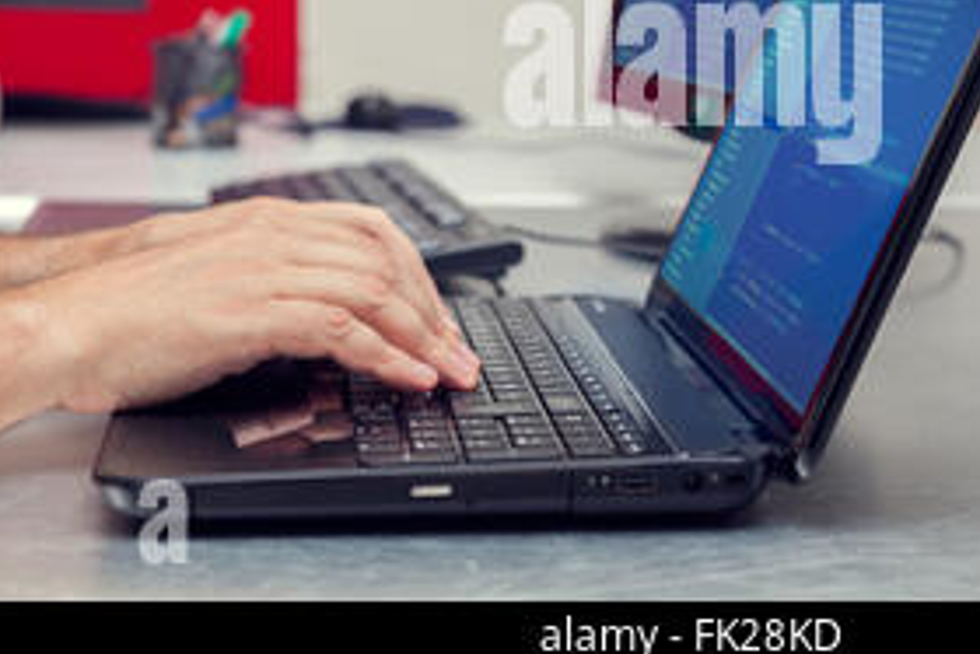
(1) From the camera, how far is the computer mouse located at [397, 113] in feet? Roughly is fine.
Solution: 7
